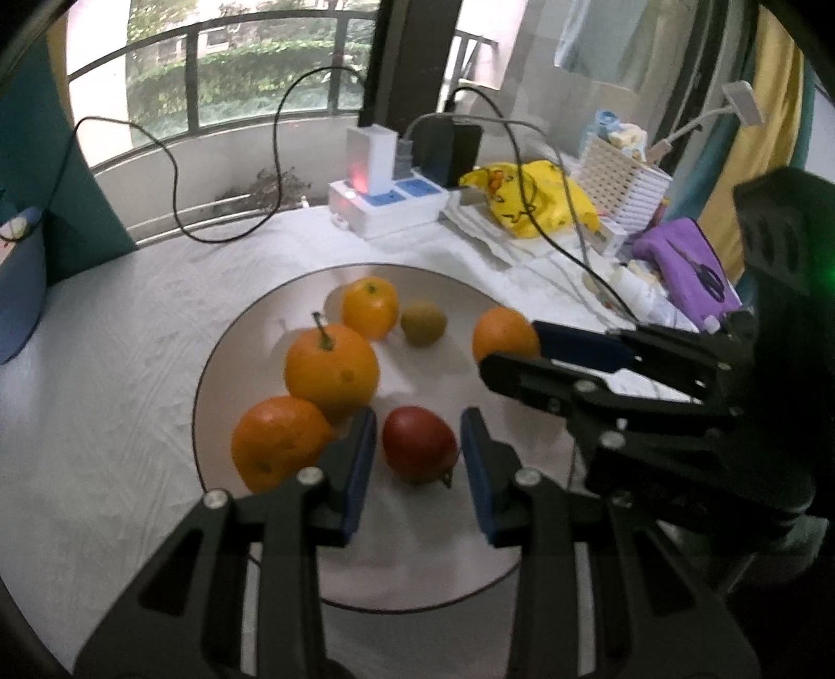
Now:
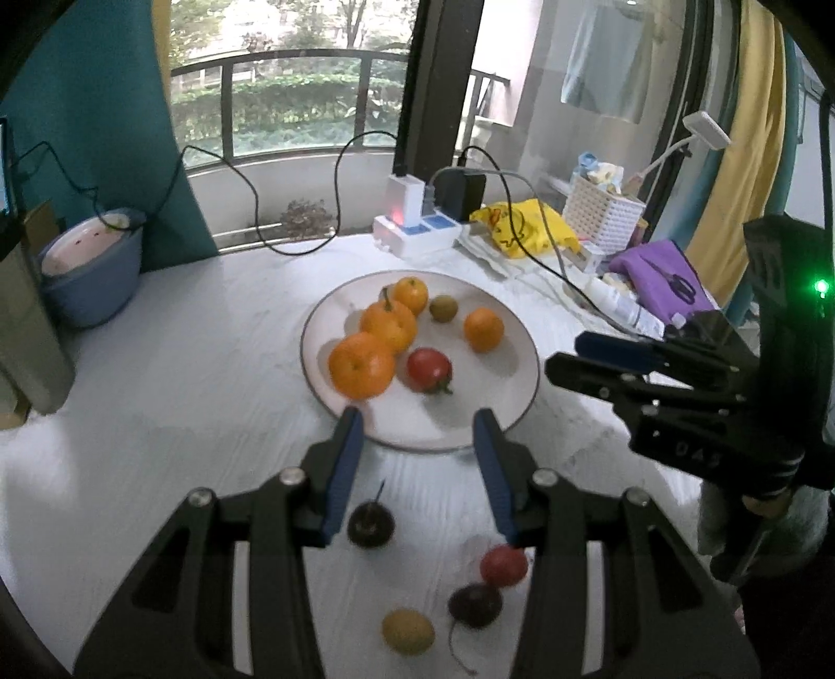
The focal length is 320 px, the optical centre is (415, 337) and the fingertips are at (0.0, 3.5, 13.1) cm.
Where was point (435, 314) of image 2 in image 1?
[410, 334]
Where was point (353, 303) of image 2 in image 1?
[284, 320]
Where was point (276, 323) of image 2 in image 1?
[183, 353]
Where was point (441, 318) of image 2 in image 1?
[419, 341]
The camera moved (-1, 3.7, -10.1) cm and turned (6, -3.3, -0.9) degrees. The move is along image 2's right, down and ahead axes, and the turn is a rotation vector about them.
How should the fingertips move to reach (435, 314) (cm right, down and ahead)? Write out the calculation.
In image 1: (410, 334)
Lens distortion: small
With the camera's turn undone = (410, 334) rotated by (-6, 3.3, 0.9) degrees = (428, 368)
Disparity in y = 368 - 314 = 54 px
Pixels from centre = 368 - 337 = 31 px
Depth = (focal length * move down - pixels from centre * move ahead) / disparity = (320 * 3.7 - 31 * (-10.1)) / 54 = (1184 - (-313.1)) / 54 = 1497.1 / 54 = 27.7 cm
Right of the camera = (x - centre x) * depth / focal length = (435 - 415) * 27.7 / 320 = 1.7 cm
Down from the camera = (y - centre y) * depth / focal length = (314 - 337) * 27.7 / 320 = -2.0 cm
From the fingertips = (right, down, depth) - fingertips = (1.7, -2.0, 27.7) - (0.0, 3.5, 13.1) = (1.7, -5.5, 14.6) cm
Between the fingers? no
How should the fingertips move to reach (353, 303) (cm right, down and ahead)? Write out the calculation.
In image 1: (284, 320)
Lens distortion: small
With the camera's turn undone = (284, 320) rotated by (-6, 3.3, 0.9) degrees = (305, 352)
Disparity in y = 352 - 303 = 49 px
Pixels from centre = 352 - 337 = 15 px
Depth = (focal length * move down - pixels from centre * move ahead) / disparity = (320 * 3.7 - 15 * (-10.1)) / 49 = (1184 - (-151.5)) / 49 = 1335.5 / 49 = 27.3 cm
Right of the camera = (x - centre x) * depth / focal length = (353 - 415) * 27.3 / 320 = -5.3 cm
Down from the camera = (y - centre y) * depth / focal length = (303 - 337) * 27.3 / 320 = -2.9 cm
From the fingertips = (right, down, depth) - fingertips = (-5.3, -2.9, 27.3) - (0.0, 3.5, 13.1) = (-5.3, -6.4, 14.2) cm
Between the fingers? no
